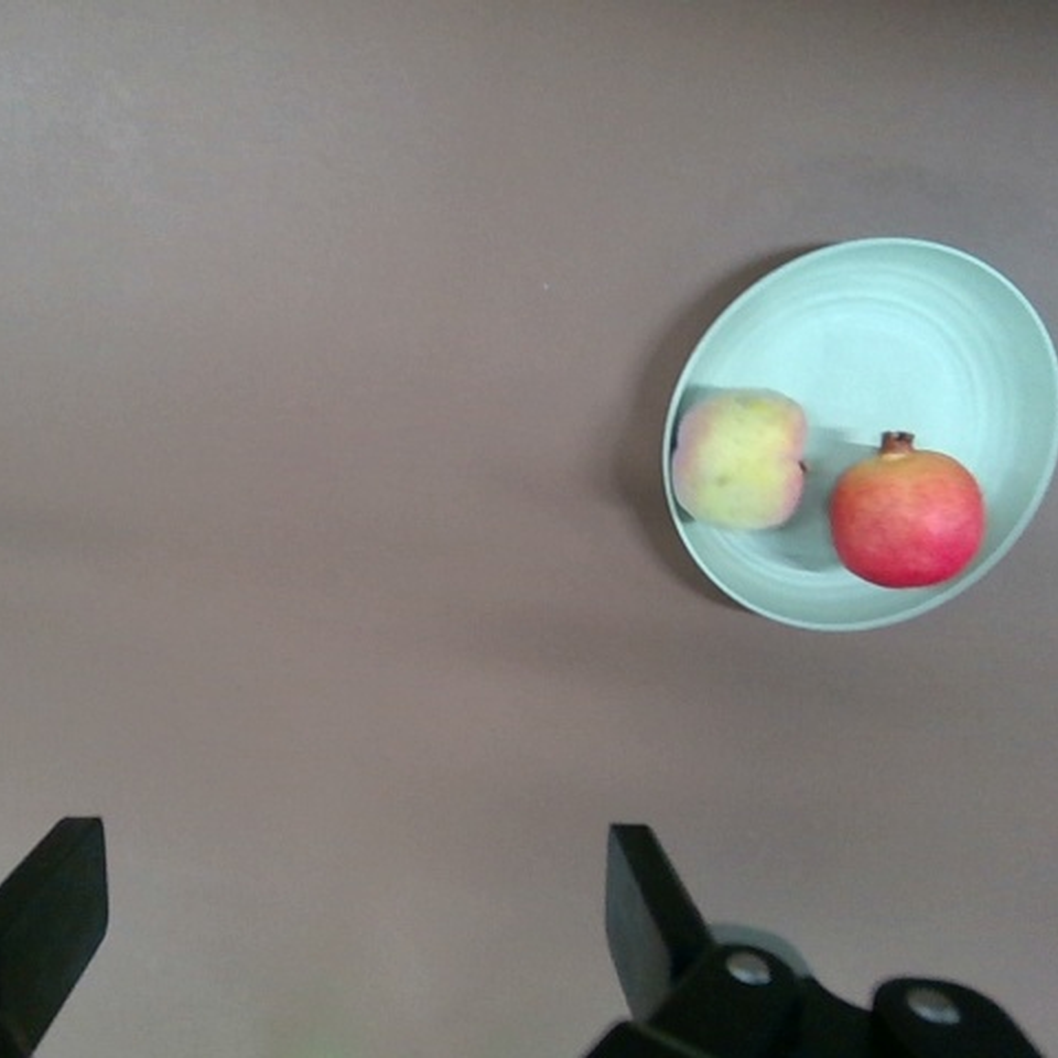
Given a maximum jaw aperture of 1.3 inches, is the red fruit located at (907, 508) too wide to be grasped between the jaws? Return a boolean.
True

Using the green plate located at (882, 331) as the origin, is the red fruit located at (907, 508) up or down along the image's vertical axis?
Down

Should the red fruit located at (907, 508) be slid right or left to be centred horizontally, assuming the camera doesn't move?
Left

